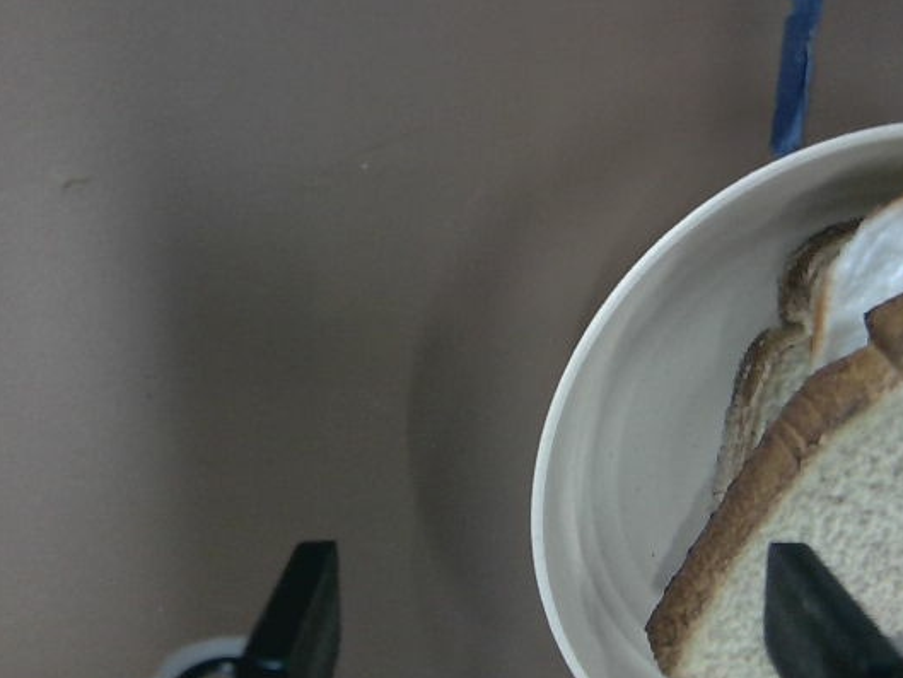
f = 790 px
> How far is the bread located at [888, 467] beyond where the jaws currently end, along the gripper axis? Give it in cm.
3.3 centimetres.
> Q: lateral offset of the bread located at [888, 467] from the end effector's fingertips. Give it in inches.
Right: 3.3 inches.
